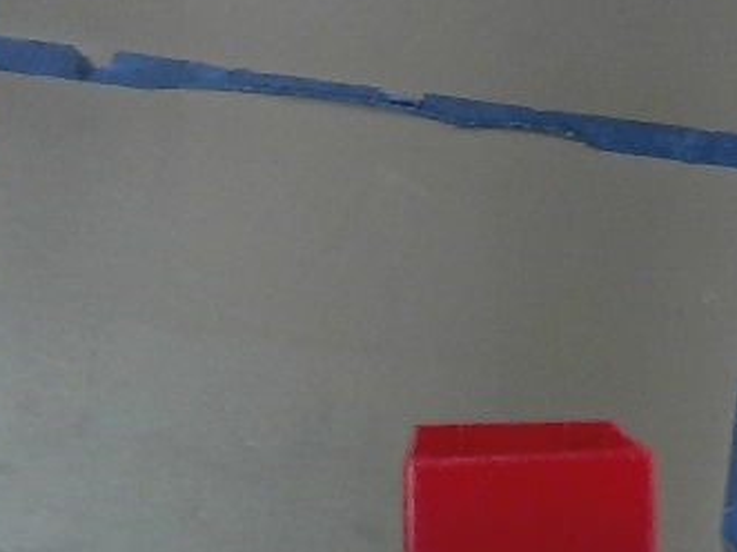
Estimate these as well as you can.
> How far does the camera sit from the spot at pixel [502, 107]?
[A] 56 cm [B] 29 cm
[B] 29 cm
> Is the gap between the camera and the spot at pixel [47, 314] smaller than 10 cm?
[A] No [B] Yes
[A] No
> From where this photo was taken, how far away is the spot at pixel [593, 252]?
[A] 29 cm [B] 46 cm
[A] 29 cm
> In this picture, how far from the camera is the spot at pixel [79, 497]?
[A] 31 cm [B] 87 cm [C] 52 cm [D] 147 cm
[A] 31 cm
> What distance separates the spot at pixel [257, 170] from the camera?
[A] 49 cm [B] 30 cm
[B] 30 cm
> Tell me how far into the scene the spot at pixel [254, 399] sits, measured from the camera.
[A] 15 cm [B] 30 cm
[B] 30 cm
